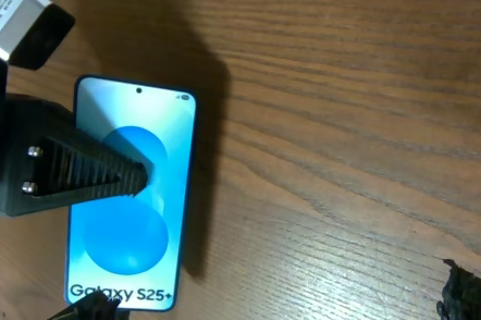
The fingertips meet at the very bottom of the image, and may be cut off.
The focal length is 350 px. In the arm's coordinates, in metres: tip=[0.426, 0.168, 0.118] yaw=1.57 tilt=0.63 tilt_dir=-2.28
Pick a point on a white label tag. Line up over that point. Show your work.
White label tag: pixel (13, 21)
Where the gripper would land: (370, 237)
Offset right in the image ~ -0.154 m
Offset up in the image ~ 0.113 m
Image right, in the arm's axes = (cos(yaw), sin(yaw)) = (cos(1.57), sin(1.57)) = (0.001, 1.000)
Image up, in the arm's axes = (-sin(yaw), cos(yaw)) = (-1.000, 0.001)
Move = offset right * image right + offset up * image up = -0.154 * (0.001, 1.000) + 0.113 * (-1.000, 0.001) = (-0.113, -0.154) m
New position = tip + move = (0.426, 0.168) + (-0.113, -0.154) = (0.313, 0.014) m
Distance to move = sqrt((-0.113)**2 + (-0.154)**2) = 0.191 m
Lined up to begin with (within 0.02 m)? 0.191 >= 0.02, so no
